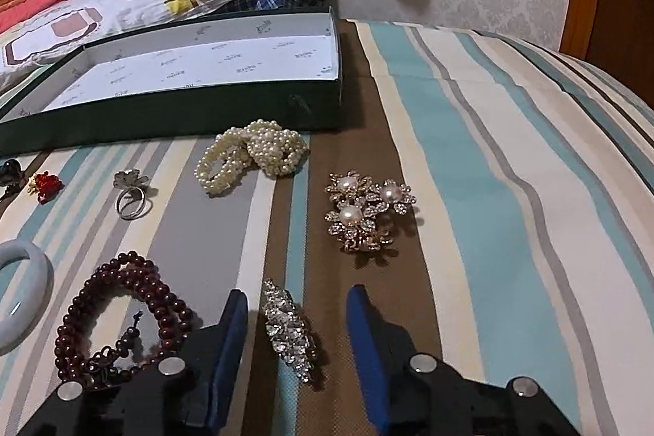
Prompt: I'm curious how wide the crystal brooch at (291, 329) is.
Response: 1.4 centimetres.

Prompt: From the camera, how far is the crystal brooch at (291, 329)?
Response: 11.5 centimetres.

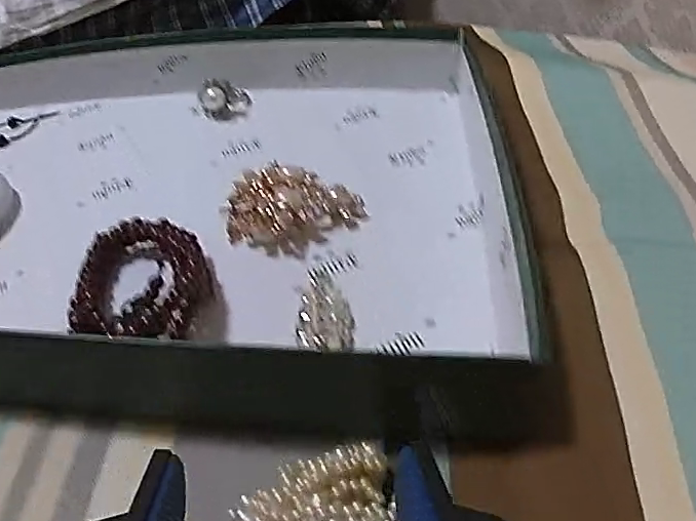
Prompt: I'm curious how wide the gold brooch at (296, 210) is.
Response: 4.7 centimetres.

Prompt: From the camera, how far is the gold brooch at (296, 210)?
Response: 22.0 centimetres.

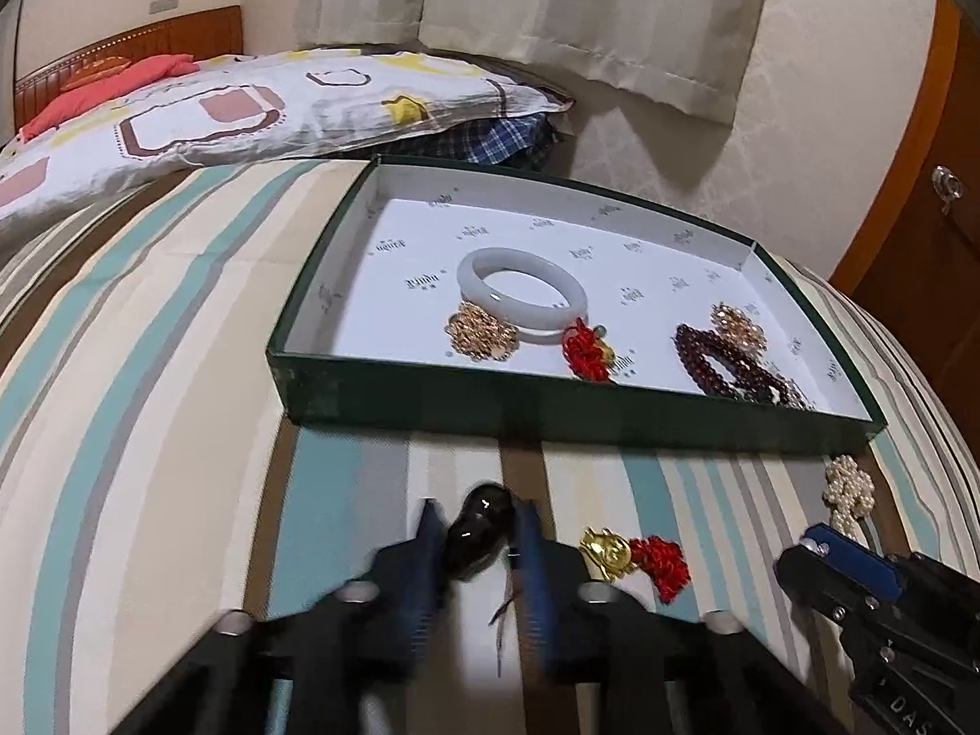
Prompt: I'm curious how wide the black gourd pendant at (477, 533) is.
Response: 1.5 centimetres.

Prompt: From the camera, how far is the patterned quilt at (211, 124)?
Response: 37.9 centimetres.

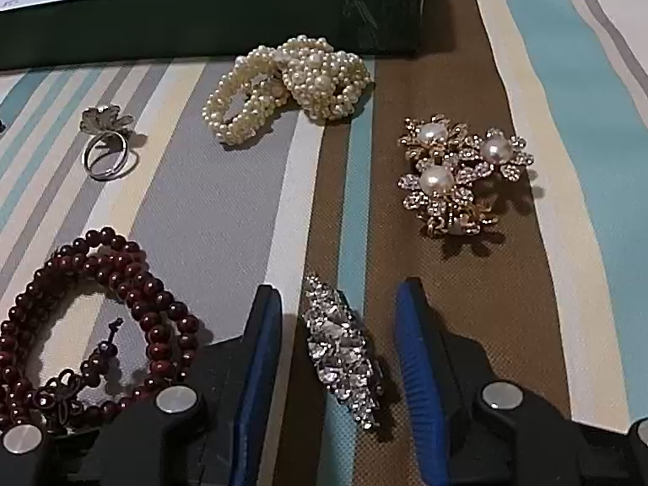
Prompt: I'm curious how wide the silver rhinestone clip at (348, 360) is.
Response: 1.4 centimetres.

Prompt: From the camera, how far is the silver rhinestone clip at (348, 360)?
Response: 11.2 centimetres.

